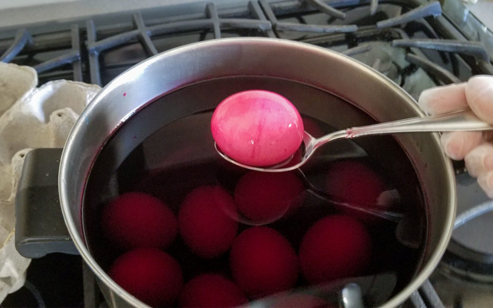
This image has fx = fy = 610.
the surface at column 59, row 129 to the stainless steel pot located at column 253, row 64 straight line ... 5.7 in
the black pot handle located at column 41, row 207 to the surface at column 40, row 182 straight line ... 0.7 in
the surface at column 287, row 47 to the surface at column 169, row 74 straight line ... 3.4 in
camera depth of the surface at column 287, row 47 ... 16.7 in
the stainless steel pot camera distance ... 17.4 in
